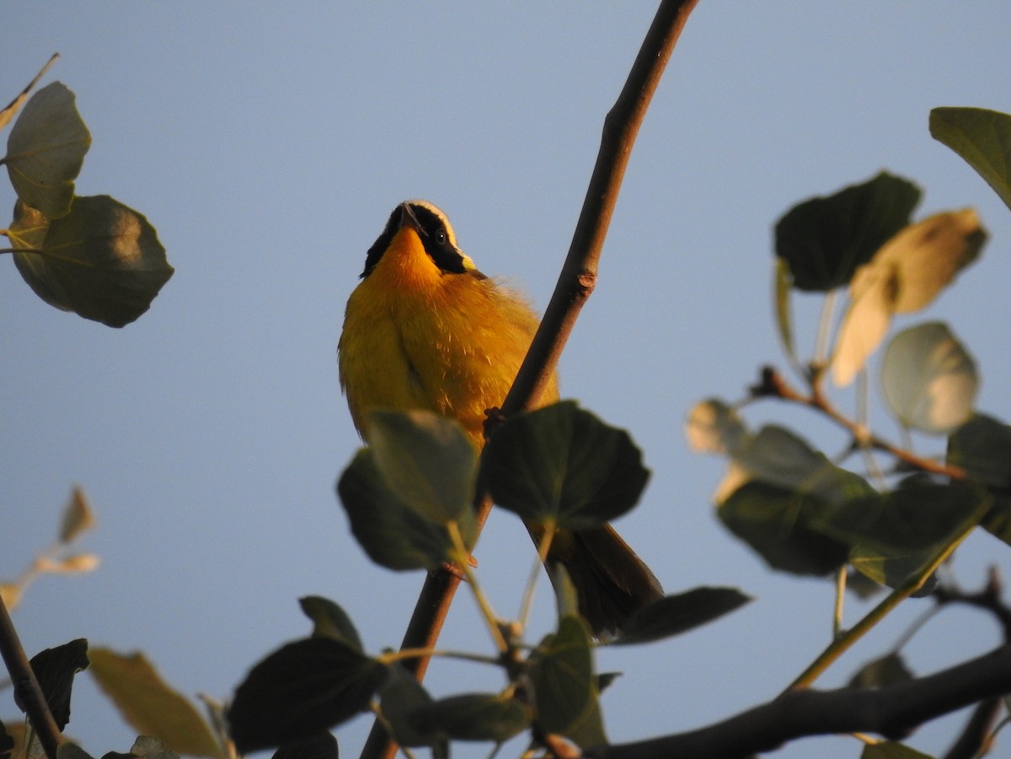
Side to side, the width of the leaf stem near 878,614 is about 0.003 meters.
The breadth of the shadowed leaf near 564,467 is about 0.039 meters.
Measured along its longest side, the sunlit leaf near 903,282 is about 0.046 meters.
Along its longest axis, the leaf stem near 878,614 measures 0.060 meters.
